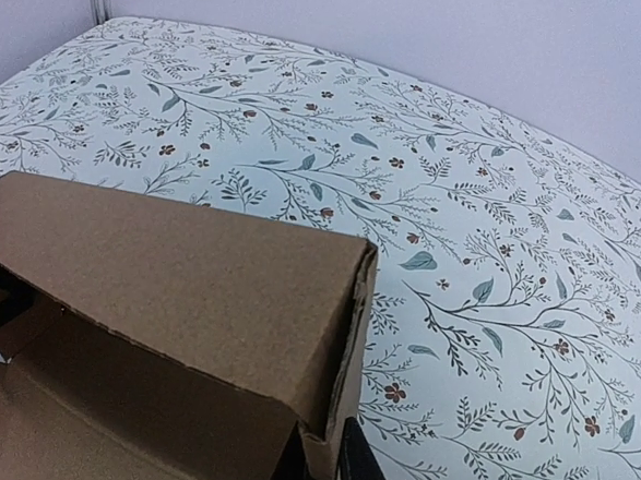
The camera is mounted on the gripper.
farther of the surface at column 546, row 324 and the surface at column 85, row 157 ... surface at column 85, row 157
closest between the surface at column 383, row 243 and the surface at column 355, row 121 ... surface at column 383, row 243
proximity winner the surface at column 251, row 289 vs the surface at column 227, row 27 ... surface at column 251, row 289
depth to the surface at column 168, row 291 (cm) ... 7
